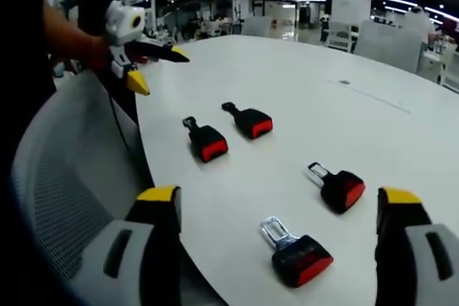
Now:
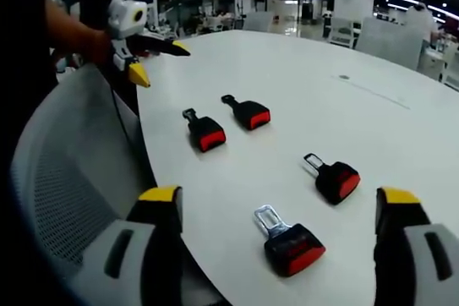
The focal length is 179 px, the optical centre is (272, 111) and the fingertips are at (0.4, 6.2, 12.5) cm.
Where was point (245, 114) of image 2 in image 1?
[247, 123]
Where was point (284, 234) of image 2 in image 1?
[292, 246]
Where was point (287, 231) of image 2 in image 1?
[295, 242]
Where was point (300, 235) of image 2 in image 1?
[308, 246]
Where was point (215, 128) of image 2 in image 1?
[217, 137]
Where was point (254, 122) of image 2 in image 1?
[257, 130]
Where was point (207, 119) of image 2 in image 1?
[208, 128]
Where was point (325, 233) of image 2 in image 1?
[330, 243]
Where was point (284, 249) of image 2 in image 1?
[293, 261]
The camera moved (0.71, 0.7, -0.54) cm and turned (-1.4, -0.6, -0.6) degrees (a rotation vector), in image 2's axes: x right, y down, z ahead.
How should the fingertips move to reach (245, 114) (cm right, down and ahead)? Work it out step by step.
In image 1: (247, 123)
Lens distortion: small
Corrected for the turn = (247, 123) rotated by (1.4, 0.6, 0.6) degrees = (249, 118)
Disparity in x = 249 − 245 = 4 px, too small to triangulate
Estimated depth ≈ 32.8 cm
Right of the camera = (x − centre x) × depth ÷ focal length = (245 − 272) × 32.8 ÷ 179 = -4.9 cm
Down from the camera = (y − centre y) × depth ÷ focal length = (114 − 111) × 32.8 ÷ 179 = 0.5 cm
From the fingertips = (right, down, depth) − fingertips = (-4.9, 0.5, 32.8) − (0.4, 6.2, 12.5) = (-5.3, -5.7, 20.3) cm
Would the fingertips close on that exact spot? no
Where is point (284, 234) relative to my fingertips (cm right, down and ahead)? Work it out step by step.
In image 1: (292, 246)
Lens distortion: too large to triangulate
Estimated depth ≈ 14.8 cm
Right of the camera ≈ 1.2 cm
Down from the camera ≈ 12.3 cm
From the fingertips = (right, down, depth) − fingertips = (1.2, 12.3, 14.8) − (0.4, 6.2, 12.5) = (0.8, 6.1, 2.3) cm
Would the fingertips close on that exact spot? no
